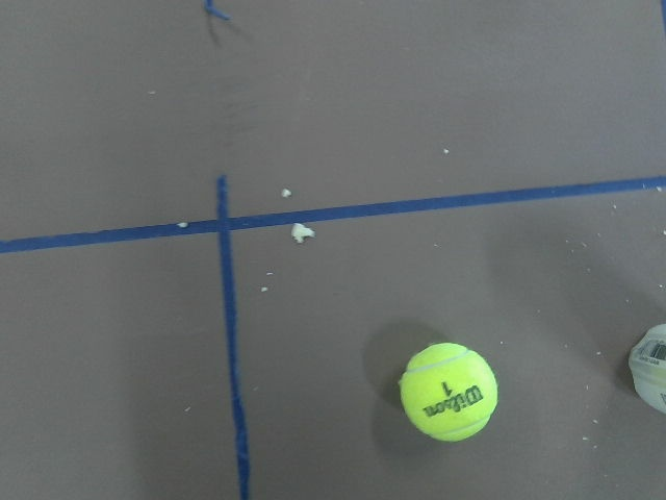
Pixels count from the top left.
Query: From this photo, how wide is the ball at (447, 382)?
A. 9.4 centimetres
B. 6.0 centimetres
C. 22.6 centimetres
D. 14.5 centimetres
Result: B
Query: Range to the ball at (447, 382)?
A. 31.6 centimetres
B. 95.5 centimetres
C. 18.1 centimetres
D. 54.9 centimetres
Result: A
